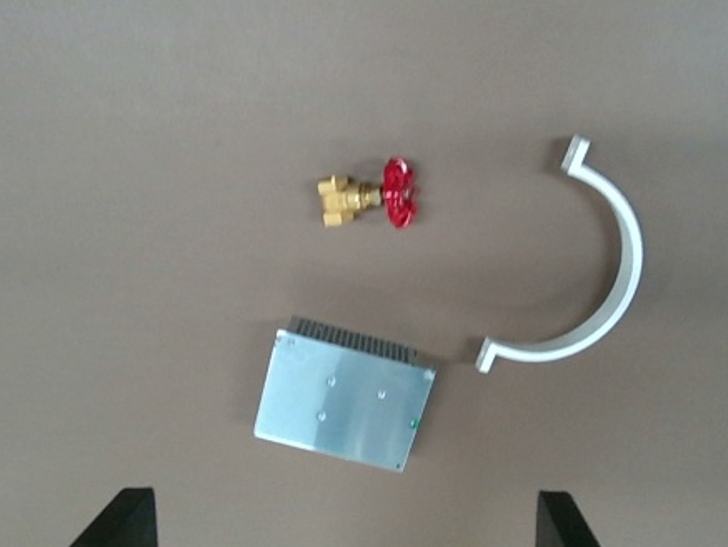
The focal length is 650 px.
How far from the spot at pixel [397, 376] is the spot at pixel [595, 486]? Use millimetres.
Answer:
226mm
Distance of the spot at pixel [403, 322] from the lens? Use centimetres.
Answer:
54.4cm
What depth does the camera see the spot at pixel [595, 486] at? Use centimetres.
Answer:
57.9cm
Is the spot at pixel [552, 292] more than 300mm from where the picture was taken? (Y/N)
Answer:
Y
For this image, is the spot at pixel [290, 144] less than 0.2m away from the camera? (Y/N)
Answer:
N
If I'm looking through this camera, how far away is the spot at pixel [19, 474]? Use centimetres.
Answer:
60.4cm
